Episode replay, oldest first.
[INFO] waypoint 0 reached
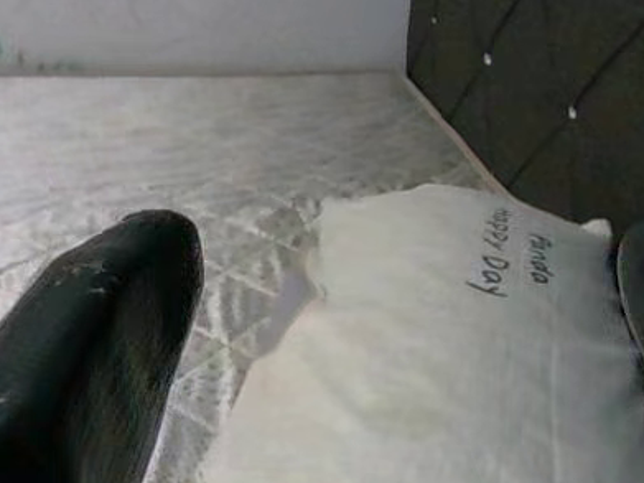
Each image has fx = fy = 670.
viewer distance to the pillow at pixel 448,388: 428 mm
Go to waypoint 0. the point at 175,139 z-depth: 1114 mm
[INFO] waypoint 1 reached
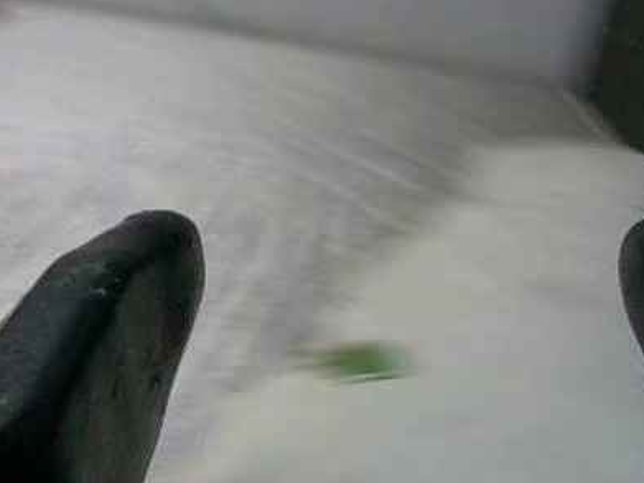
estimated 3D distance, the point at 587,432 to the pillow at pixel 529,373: 30 mm
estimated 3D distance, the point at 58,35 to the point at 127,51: 98 mm
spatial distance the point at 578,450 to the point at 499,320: 63 mm
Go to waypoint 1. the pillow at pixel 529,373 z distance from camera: 249 mm
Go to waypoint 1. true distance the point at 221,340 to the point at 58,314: 389 mm
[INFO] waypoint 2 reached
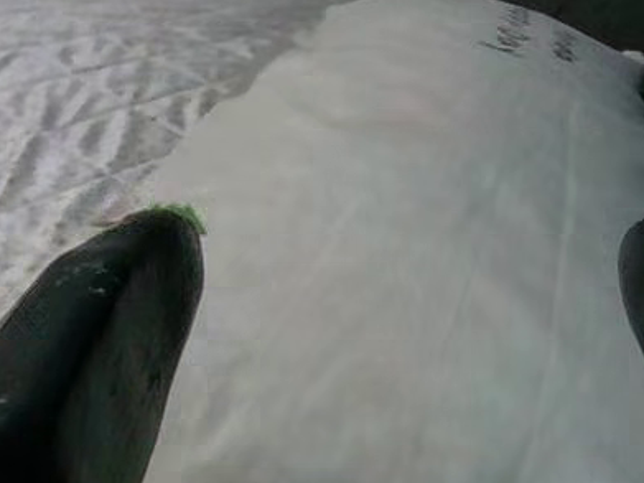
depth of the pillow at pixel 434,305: 251 mm
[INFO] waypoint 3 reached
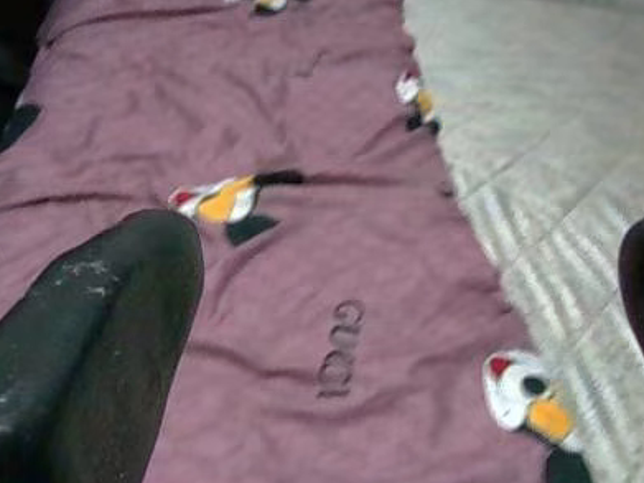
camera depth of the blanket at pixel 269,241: 593 mm
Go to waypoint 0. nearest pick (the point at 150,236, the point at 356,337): the point at 150,236
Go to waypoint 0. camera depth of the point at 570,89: 798 mm
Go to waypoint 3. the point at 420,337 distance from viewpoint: 521 mm
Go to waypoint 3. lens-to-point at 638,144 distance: 870 mm
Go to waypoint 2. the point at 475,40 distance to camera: 435 mm
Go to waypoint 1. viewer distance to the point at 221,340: 452 mm
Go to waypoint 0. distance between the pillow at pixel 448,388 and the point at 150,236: 367 mm
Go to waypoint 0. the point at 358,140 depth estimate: 1131 mm
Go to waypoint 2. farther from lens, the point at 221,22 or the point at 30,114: the point at 221,22
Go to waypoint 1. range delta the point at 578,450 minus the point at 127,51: -615 mm
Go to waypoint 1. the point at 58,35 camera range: 861 mm
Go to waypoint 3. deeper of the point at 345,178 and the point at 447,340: the point at 345,178
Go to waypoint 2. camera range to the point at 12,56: 720 mm
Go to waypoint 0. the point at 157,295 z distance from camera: 87 mm
